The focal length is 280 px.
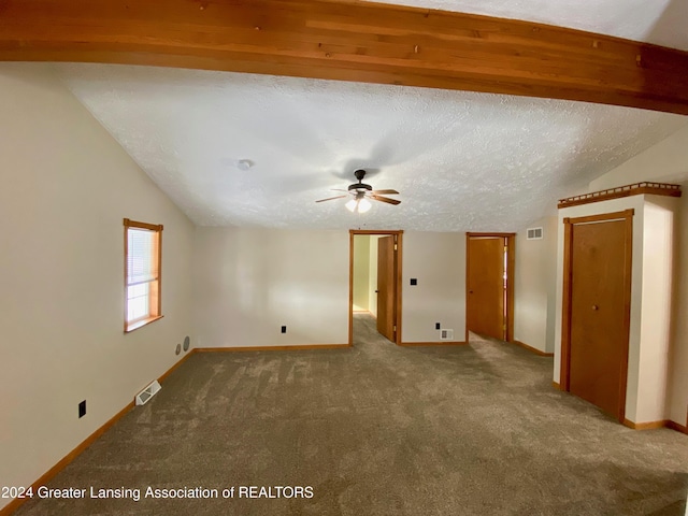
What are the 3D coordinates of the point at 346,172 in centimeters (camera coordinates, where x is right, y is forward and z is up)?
(3, 306, 92)

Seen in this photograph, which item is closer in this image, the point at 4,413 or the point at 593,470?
the point at 4,413

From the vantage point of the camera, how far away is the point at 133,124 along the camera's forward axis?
237 centimetres

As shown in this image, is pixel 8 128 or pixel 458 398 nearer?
pixel 8 128

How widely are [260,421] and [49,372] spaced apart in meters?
1.60

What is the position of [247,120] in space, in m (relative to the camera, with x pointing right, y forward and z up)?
(-0.77, 2.28, 1.10)

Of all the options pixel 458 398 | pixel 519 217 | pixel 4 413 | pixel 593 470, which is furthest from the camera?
pixel 519 217

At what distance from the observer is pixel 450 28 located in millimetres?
1471

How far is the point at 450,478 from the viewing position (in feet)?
6.49

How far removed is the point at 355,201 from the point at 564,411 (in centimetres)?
299

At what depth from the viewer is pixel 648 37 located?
5.30ft

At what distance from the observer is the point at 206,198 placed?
366 cm

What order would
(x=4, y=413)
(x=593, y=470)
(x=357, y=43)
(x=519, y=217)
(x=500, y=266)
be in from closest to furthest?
(x=357, y=43), (x=4, y=413), (x=593, y=470), (x=519, y=217), (x=500, y=266)

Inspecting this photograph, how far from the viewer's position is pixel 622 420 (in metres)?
2.68

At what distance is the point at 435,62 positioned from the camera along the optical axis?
1452 millimetres

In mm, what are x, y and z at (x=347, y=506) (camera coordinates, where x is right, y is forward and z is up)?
(23, 1753, -1534)

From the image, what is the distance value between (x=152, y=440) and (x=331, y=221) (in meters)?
3.31

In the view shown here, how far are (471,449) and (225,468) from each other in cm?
190

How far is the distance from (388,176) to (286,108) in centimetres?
145

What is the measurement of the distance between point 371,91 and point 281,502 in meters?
2.77

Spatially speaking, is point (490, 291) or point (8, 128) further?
point (490, 291)

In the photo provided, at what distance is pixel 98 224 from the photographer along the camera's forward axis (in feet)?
7.86

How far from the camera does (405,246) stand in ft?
16.4
